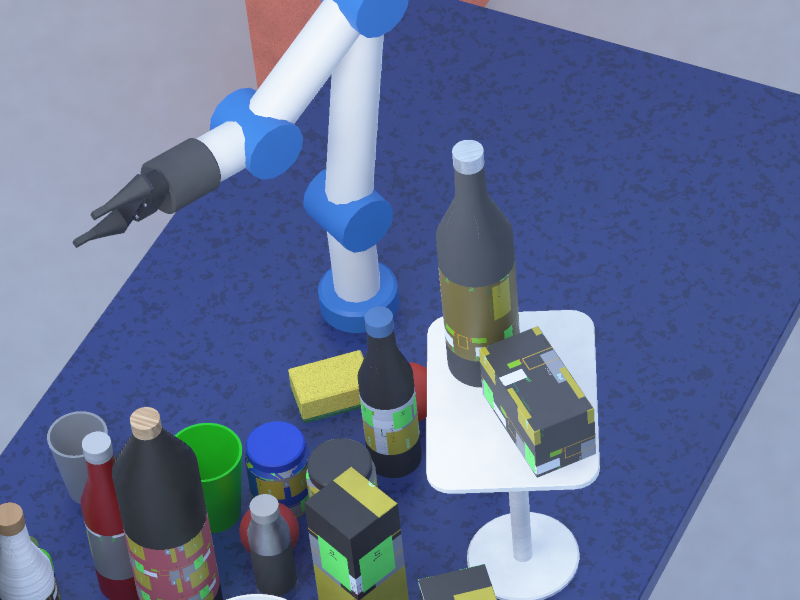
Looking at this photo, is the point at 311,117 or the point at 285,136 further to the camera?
the point at 311,117

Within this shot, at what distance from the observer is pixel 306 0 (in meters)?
4.79

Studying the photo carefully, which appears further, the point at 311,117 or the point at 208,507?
the point at 311,117

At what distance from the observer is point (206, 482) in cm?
342.1

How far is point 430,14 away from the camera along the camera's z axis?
4.04 meters

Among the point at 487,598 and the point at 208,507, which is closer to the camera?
the point at 487,598

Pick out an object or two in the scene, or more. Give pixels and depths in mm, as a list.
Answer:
- bottle (164, 514): 3253 mm
- cup (217, 471): 3517 mm

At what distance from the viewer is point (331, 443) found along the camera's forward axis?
342.5 cm

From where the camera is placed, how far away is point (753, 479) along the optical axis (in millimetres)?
4683

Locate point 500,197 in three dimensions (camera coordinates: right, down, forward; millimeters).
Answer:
(119, -122, 3817)

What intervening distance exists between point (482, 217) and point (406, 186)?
2.414 ft

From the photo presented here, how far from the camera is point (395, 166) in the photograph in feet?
12.68

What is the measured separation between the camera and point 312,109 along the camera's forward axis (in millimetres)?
3942

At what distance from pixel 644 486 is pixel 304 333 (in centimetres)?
45.2

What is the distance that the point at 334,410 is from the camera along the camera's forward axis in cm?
359.8

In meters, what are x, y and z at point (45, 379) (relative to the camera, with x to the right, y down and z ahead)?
(-0.542, 0.121, 4.916)

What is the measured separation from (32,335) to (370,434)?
5.185 ft

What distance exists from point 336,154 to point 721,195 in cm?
52.7
